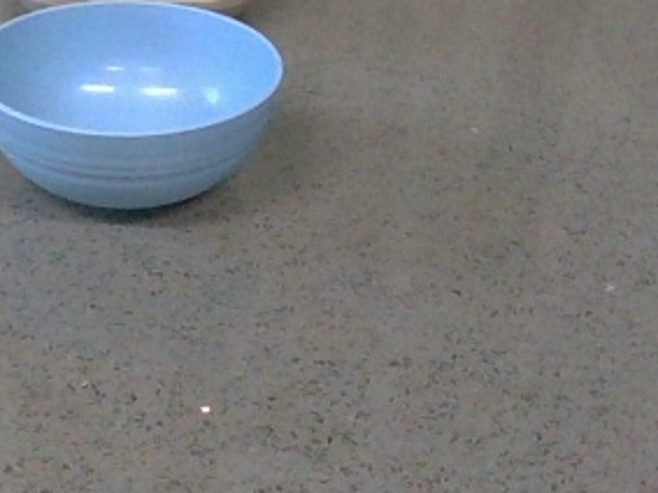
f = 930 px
[request] Estimate depth: the blue bowl at (124, 101). (Unit: inches)
[reply] 18.2 inches.
[request] What margin of depth does pixel (259, 273) have over pixel (491, 429) (inches)?
[reply] 2.4 inches.
[request] Tell me the distance from the camera to pixel (89, 440). (Unit: inches)
[reply] 11.6 inches.
[request] Which one is closer to the lens, pixel (489, 124) or pixel (138, 382), in this image?
[reply] Pixel (138, 382).
[request] How far is pixel (449, 222) from me, looking through this camera (inches)?
[reply] 17.0 inches.
[request] Has pixel (129, 429) got more than 9 inches of space between it and the camera?
[reply] Yes.
[request] Straight-line distance, the blue bowl at (124, 101) to pixel (138, 382) (inches)?
[reply] 7.5 inches.
